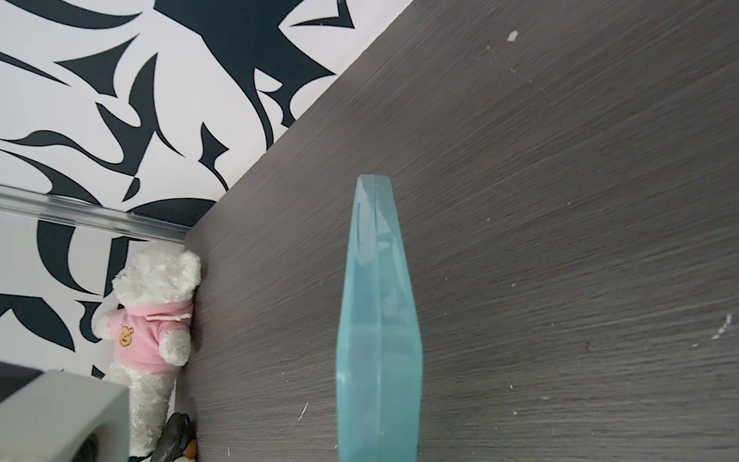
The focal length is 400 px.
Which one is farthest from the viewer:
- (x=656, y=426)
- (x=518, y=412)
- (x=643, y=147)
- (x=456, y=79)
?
(x=456, y=79)

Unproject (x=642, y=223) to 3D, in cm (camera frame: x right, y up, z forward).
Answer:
(14.0, 0.3, 19.5)

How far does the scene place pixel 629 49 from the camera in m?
0.22

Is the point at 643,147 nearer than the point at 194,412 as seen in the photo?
Yes

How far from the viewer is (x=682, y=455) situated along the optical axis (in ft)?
0.53

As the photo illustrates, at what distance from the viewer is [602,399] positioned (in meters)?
0.19

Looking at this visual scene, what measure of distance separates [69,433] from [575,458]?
0.22m

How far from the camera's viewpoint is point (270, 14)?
0.43m

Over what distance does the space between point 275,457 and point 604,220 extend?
1.314 feet

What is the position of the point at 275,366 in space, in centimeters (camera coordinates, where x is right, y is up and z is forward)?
(-11.1, -15.0, 46.4)

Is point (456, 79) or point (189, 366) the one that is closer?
point (456, 79)

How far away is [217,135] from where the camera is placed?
0.60 metres

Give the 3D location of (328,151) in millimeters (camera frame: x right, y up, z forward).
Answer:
(-46, 82, 458)

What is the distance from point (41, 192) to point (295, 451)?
0.64 m

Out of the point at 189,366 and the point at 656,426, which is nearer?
the point at 656,426

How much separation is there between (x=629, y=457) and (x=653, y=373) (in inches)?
1.58

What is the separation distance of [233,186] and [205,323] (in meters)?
0.22

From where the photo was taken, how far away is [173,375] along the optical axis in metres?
0.67

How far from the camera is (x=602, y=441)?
7.40 inches

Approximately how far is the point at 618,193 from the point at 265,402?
0.42 m

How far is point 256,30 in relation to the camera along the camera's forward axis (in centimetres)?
45.2

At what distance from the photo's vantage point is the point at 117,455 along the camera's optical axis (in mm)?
107

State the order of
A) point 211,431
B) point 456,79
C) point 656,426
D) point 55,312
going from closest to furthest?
point 656,426
point 456,79
point 211,431
point 55,312
